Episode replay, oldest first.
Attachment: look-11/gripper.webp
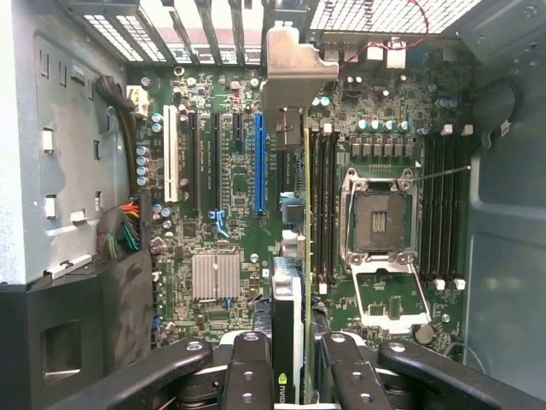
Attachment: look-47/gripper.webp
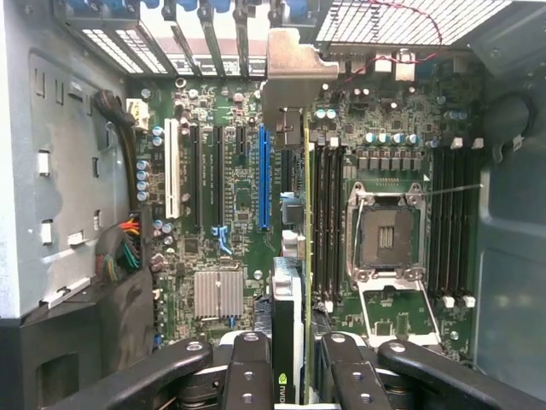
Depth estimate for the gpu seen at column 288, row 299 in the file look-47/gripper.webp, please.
4.9 inches
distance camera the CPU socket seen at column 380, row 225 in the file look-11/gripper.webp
12.9 inches
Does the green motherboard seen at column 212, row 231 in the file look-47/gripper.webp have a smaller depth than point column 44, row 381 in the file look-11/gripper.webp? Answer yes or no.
No
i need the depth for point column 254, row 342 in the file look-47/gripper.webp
4.2 inches
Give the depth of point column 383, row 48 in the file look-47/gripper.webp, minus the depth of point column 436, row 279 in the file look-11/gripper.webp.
-1.8 inches
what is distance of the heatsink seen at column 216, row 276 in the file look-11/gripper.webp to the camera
12.6 inches
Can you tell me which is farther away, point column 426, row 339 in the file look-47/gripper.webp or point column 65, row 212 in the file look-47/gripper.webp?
Point column 426, row 339 in the file look-47/gripper.webp
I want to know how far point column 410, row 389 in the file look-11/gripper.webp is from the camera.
3.7 inches
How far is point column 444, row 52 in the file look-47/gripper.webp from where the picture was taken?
11.2 inches
